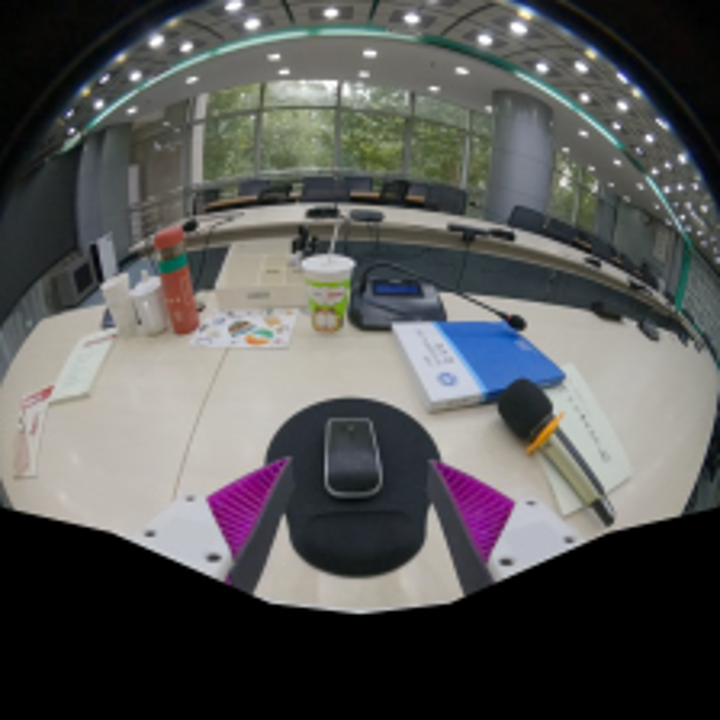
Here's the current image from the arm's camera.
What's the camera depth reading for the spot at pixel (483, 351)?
1.6 ft
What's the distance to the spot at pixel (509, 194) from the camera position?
10.0 ft
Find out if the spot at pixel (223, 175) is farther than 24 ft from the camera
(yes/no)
no
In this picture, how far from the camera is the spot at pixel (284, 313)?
1.9 ft
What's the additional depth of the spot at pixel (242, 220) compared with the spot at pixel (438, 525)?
4.3 ft
